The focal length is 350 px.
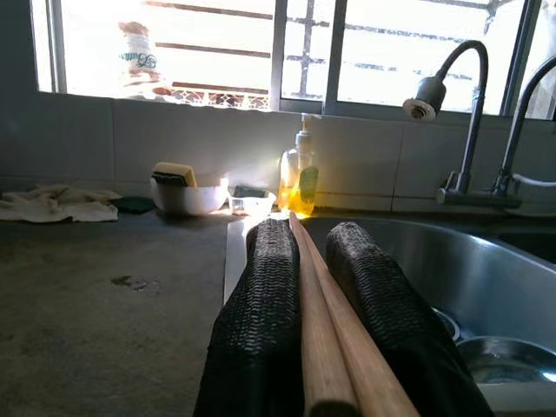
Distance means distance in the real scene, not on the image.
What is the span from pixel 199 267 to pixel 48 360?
0.189 m

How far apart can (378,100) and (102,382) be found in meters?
0.767

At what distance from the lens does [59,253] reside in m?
0.420

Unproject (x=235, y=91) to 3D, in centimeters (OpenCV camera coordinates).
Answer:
(-9.9, -25.2, 78.1)

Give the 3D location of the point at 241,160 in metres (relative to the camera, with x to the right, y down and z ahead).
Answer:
(-0.080, -0.090, 0.716)

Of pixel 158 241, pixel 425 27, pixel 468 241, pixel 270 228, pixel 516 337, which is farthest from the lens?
pixel 425 27

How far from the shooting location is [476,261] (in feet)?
2.081

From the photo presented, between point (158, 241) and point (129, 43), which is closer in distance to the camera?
point (158, 241)

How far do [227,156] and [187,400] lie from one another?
546 millimetres

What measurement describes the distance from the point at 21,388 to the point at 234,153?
548 mm

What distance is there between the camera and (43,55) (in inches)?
26.20

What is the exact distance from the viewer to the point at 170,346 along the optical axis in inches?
10.38

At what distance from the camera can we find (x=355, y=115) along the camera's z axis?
0.787 metres

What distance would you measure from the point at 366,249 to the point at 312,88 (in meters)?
0.762

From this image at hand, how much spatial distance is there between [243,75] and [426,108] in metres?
0.435

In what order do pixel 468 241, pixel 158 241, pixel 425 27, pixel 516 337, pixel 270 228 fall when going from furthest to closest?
pixel 425 27, pixel 468 241, pixel 516 337, pixel 158 241, pixel 270 228

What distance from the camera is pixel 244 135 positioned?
27.88 inches

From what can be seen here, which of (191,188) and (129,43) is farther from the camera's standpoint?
(129,43)

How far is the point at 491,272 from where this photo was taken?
24.03 inches

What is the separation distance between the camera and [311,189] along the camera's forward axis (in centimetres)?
67.1

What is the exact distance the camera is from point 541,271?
52.9 cm

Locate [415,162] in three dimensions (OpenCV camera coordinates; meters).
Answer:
(0.294, -0.091, 0.765)

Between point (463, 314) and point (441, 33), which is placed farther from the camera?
point (441, 33)
